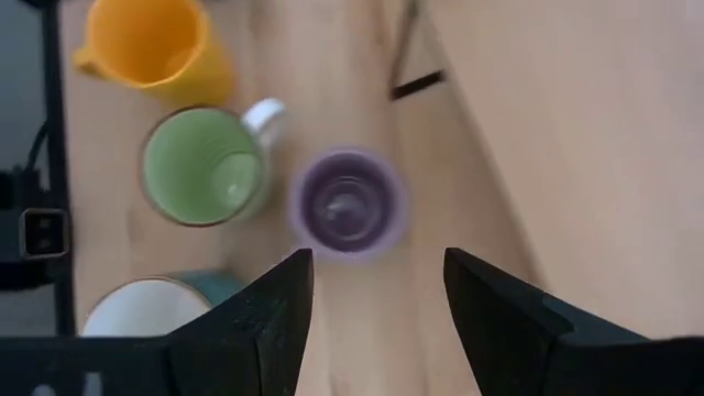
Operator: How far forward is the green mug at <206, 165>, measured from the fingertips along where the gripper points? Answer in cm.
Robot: 21.2 cm
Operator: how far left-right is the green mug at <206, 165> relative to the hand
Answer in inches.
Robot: Left by 5.4 in
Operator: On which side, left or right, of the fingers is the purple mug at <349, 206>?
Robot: Left
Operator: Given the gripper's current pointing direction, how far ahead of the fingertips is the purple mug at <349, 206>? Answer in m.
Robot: 0.170 m
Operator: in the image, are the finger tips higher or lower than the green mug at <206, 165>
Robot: Lower
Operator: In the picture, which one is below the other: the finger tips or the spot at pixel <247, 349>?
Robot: The spot at pixel <247, 349>
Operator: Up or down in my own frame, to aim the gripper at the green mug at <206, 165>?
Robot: Down
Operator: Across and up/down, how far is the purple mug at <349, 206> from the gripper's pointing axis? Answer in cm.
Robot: Left by 1.1 cm and down by 4.9 cm
